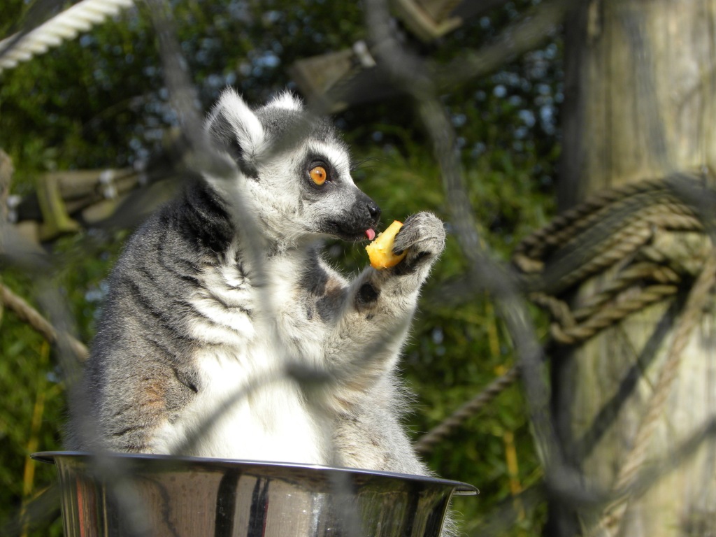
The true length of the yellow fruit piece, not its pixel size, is 0.034 m.
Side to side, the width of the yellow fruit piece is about 0.024 m.
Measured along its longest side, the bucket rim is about 0.229 m.
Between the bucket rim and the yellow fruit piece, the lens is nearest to the bucket rim.
